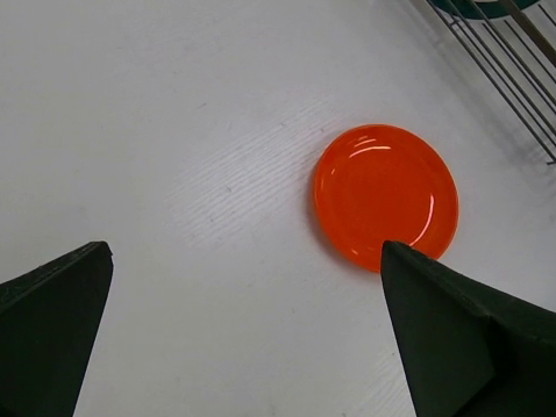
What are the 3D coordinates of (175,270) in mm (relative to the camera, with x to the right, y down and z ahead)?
(-91, 54, 398)

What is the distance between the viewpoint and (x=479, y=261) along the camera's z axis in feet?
1.535

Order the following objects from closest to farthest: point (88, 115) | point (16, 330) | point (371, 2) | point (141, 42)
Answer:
point (16, 330), point (88, 115), point (141, 42), point (371, 2)

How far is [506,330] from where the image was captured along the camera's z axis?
76 millimetres

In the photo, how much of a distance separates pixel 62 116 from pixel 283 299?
0.262m

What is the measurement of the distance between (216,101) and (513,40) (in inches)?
14.64

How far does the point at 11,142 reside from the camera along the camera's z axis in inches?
15.44

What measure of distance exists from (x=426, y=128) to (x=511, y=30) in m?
0.188

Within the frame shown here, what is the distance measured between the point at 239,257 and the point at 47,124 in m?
0.212

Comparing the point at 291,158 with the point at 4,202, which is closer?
the point at 4,202

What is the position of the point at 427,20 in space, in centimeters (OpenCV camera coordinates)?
(17.4, -22.0, 53.2)

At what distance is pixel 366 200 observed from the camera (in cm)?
45.0

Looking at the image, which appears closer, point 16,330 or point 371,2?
point 16,330

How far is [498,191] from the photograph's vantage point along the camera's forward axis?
494 mm

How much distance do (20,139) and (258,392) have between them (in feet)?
1.001

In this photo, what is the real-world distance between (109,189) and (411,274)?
1.105ft

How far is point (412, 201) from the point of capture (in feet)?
1.510

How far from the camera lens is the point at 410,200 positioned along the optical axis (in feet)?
1.508

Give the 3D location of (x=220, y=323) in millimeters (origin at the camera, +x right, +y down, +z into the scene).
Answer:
(-50, 100, 395)

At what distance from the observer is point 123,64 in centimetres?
43.4

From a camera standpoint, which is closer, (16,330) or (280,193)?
(16,330)

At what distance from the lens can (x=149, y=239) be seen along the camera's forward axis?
1.310ft

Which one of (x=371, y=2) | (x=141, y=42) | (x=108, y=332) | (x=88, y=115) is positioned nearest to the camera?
(x=108, y=332)
